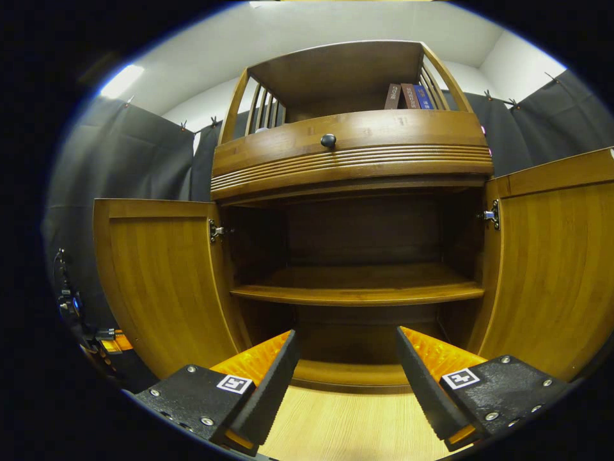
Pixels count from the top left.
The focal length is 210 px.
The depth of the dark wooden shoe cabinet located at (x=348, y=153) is 31.0 cm.
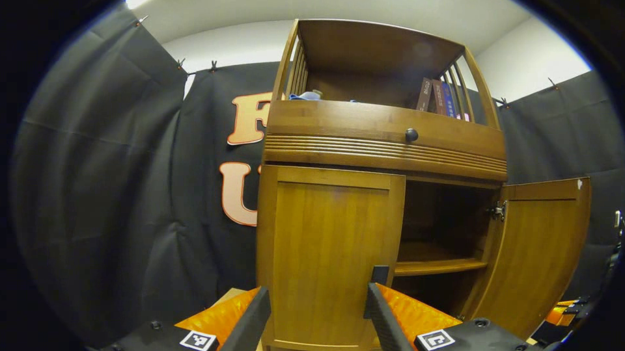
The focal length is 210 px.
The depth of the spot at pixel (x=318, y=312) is 36.4 cm.
